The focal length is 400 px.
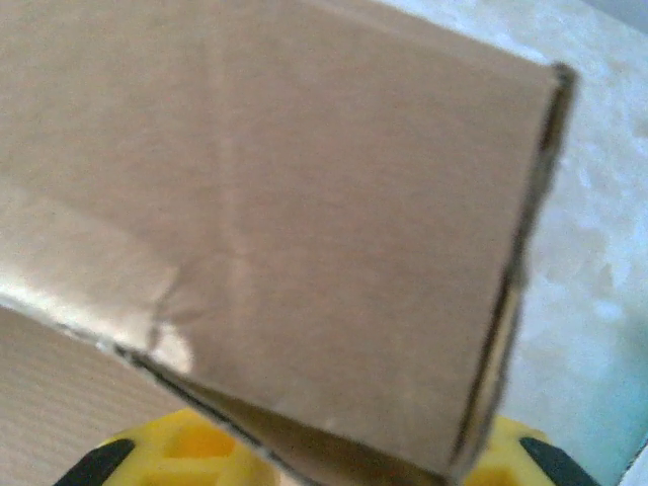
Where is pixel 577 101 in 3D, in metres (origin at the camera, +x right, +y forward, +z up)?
(0.164, 0.255, 0.094)

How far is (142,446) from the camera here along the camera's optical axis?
6.2 centimetres

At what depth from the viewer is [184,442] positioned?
2.66 inches

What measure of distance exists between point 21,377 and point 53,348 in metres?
0.015

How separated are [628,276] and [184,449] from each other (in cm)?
24.5

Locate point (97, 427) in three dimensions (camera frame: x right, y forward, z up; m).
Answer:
(-0.093, 0.162, -0.074)

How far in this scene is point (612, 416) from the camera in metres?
0.192

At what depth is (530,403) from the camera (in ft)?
0.619

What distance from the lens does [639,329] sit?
0.208 m

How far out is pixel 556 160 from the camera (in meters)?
0.235

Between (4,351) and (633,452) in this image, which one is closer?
(4,351)

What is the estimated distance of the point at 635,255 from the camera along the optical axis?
223 millimetres

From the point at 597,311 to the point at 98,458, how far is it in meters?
0.233

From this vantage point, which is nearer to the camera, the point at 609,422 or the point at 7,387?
the point at 7,387

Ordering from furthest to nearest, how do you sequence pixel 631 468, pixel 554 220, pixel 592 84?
pixel 592 84 > pixel 554 220 > pixel 631 468

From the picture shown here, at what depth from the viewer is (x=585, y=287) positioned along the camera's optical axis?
212 millimetres

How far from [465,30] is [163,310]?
0.954 ft

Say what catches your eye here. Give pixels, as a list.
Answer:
- brown cardboard box panel (284,213)
